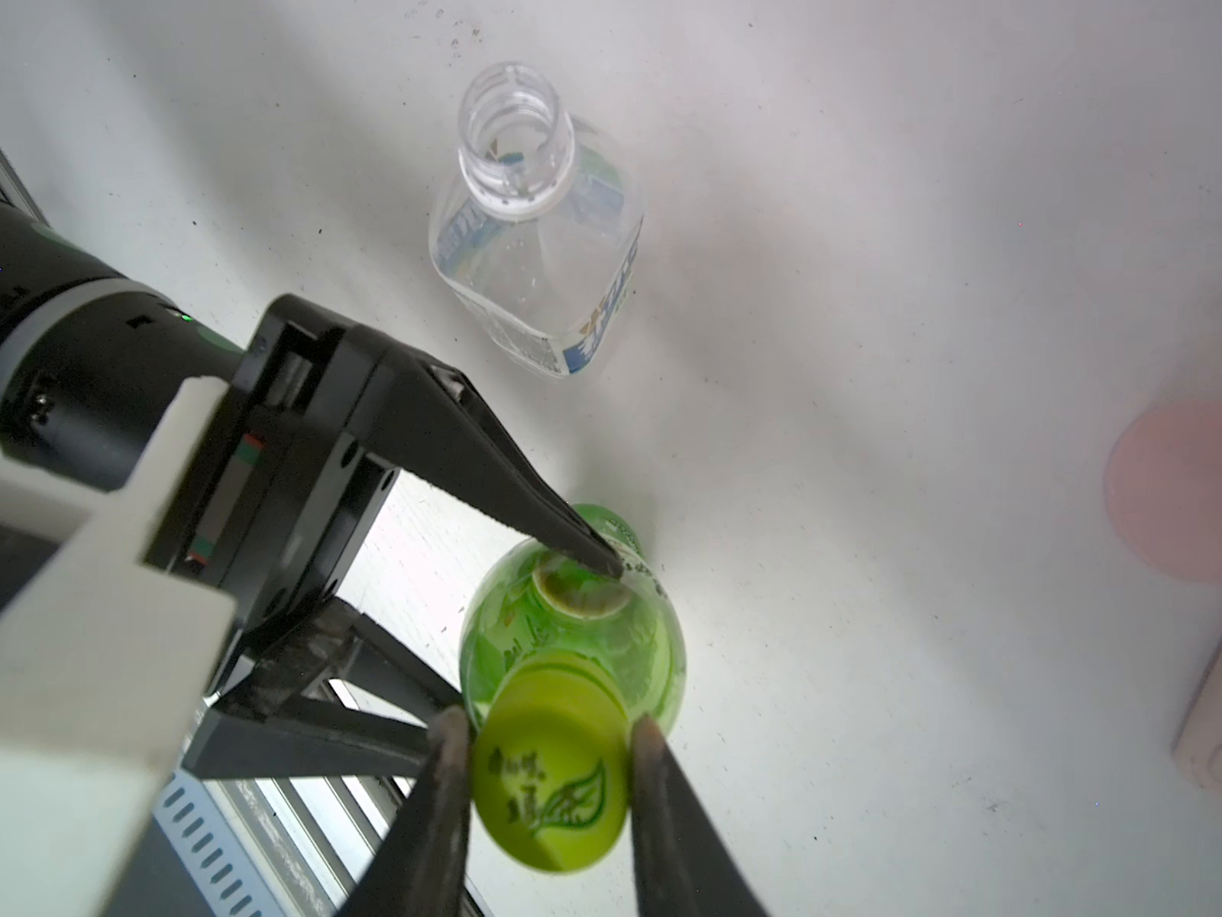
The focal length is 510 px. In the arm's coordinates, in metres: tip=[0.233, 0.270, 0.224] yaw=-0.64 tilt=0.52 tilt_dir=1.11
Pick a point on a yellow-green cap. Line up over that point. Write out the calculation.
Yellow-green cap: pixel (550, 753)
Spot straight below the gripper: (546, 748)
Error right in the picture ~ 0.001 m
Error up in the picture ~ 0.003 m
Picture right, in the arm's axes = (cos(yaw), sin(yaw)) = (cos(-0.64), sin(-0.64)) = (0.802, -0.597)
Picture up, in the arm's axes = (-sin(yaw), cos(yaw)) = (0.597, 0.802)
Move = error right * picture right + error up * picture up = 0.001 * (0.802, -0.597) + 0.003 * (0.597, 0.802) = (0.003, 0.002) m
Goal = tip + move = (0.233, 0.270) + (0.003, 0.002) = (0.236, 0.272) m
Length of the move = sqrt(0.003**2 + 0.002**2) = 0.004 m
Lined up already (within 0.02 m)? 0.004 < 0.02, so yes
